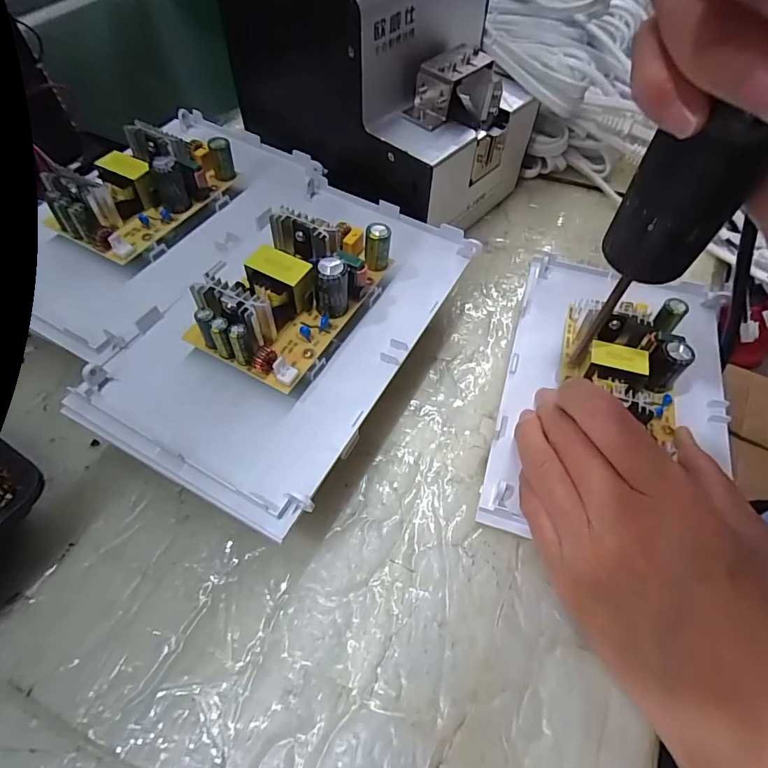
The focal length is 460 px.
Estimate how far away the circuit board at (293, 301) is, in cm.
22.7
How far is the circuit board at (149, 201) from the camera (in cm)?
26.9
